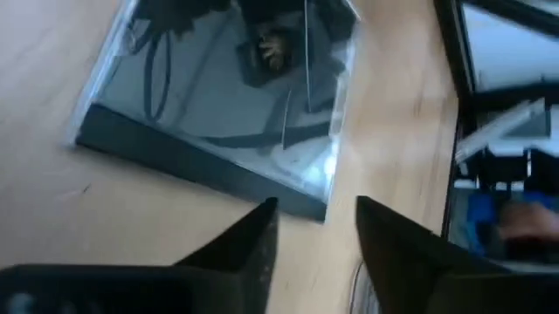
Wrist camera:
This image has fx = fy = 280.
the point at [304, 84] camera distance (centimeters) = 16.6
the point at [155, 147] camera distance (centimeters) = 10.0
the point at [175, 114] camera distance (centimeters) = 10.6
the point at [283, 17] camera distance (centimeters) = 15.3
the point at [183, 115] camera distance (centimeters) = 10.8
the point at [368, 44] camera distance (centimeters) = 23.3
